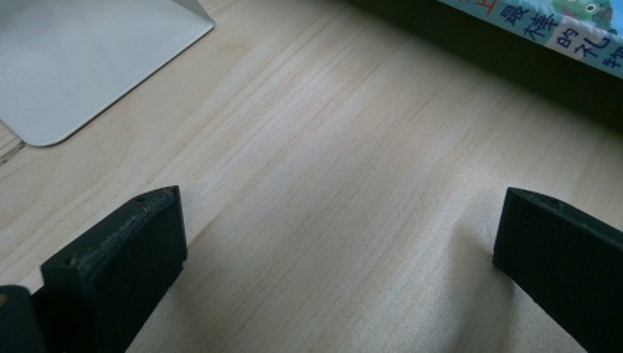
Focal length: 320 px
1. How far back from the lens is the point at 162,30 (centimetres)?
13.9
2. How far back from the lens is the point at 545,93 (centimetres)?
12.5
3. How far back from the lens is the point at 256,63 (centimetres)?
13.1
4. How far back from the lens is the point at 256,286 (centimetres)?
9.2
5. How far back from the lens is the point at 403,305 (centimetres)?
9.0
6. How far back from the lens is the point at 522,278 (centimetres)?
7.7
